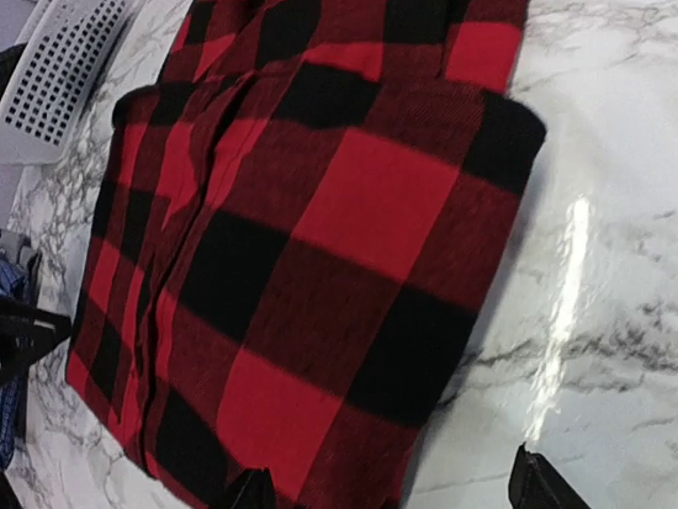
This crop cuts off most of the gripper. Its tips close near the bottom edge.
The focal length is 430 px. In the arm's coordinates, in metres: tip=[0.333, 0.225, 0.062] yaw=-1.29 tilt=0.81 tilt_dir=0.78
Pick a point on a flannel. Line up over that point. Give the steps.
Flannel: pixel (318, 171)
Going straight down, the gripper lands at: (449, 452)
Error right in the picture ≈ -0.027 m
Error up in the picture ≈ 0.093 m
Picture right, in the arm's axes = (cos(yaw), sin(yaw)) = (cos(-1.29), sin(-1.29)) = (0.277, -0.961)
Picture up, in the arm's axes = (-sin(yaw), cos(yaw)) = (0.961, 0.277)
Move = error right × picture right + error up × picture up = -0.027 × (0.277, -0.961) + 0.093 × (0.961, 0.277) = (0.082, 0.052) m
Goal = tip + move = (0.333, 0.225) + (0.082, 0.052) = (0.415, 0.277) m
Length of the move = √(0.082² + 0.052²) = 0.097 m
Lined up before the move (within 0.02 m)? 0.097 ≥ 0.02, so no
